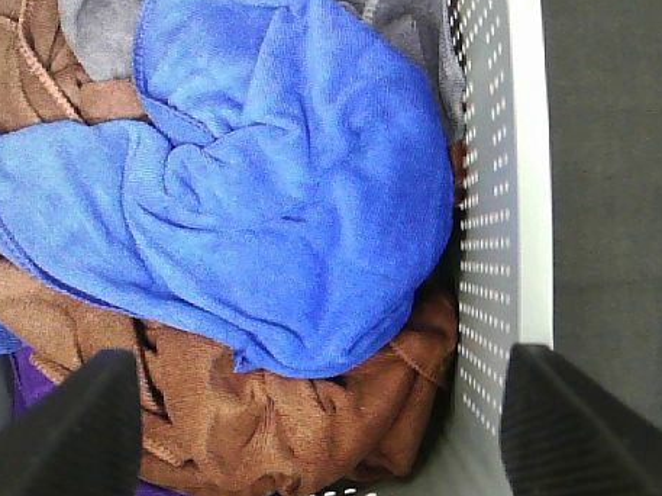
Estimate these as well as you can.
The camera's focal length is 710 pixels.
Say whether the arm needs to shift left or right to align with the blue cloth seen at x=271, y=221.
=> From what I can see, left.
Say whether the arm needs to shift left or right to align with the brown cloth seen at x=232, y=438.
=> From what I can see, left.
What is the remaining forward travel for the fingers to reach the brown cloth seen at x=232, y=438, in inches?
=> 6.6 inches in the pointing direction.
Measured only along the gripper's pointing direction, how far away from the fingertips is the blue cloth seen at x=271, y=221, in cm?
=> 21.4 centimeters in the pointing direction.
